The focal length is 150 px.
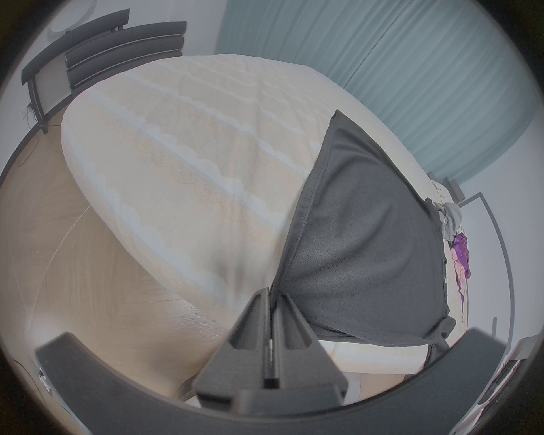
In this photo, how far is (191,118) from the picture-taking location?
141 mm

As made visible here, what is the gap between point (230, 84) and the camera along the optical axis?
213mm

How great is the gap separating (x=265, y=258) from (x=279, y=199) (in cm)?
5.9

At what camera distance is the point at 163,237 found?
0.313ft

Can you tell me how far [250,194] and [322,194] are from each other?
3.24 inches

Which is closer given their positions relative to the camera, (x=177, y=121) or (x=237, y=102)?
(x=177, y=121)

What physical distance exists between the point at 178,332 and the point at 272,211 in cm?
52.7

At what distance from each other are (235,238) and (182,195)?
57mm

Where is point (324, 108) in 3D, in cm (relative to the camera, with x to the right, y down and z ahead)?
(13.9, -28.8, 32.0)

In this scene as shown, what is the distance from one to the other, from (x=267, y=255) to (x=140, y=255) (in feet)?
0.36

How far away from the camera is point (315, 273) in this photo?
0.12 meters

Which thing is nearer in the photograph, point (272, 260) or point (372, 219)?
point (272, 260)

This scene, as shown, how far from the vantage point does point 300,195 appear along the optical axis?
14.8 centimetres

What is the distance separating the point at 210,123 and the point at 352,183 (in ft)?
0.67

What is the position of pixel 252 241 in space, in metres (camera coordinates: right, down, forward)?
(-0.015, 0.019, 0.116)

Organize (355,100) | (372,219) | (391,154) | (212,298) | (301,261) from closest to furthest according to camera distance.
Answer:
(212,298), (301,261), (372,219), (391,154), (355,100)

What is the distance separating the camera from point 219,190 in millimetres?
121

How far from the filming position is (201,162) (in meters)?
0.12

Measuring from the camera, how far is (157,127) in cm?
12.0

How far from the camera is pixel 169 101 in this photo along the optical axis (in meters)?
0.14

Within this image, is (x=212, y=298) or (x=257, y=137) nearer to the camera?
(x=212, y=298)

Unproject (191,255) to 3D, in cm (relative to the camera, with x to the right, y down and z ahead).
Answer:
(-5.9, 2.8, 9.8)

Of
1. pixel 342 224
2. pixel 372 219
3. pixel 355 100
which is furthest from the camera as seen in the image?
pixel 355 100
